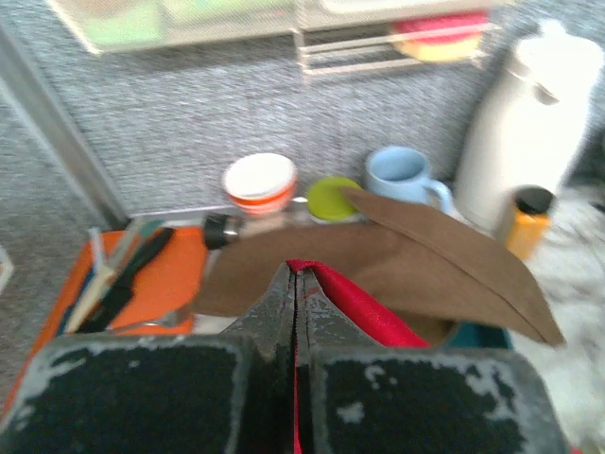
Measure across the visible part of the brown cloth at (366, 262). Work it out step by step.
True size ≈ 39.1 cm
Opposite edges: (230, 245), (537, 285)
Size in the image = √((537 − 230)² + (285 − 245)²) = 310 px
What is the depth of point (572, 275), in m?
0.50
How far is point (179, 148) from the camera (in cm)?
62.1
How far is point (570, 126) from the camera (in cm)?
44.2
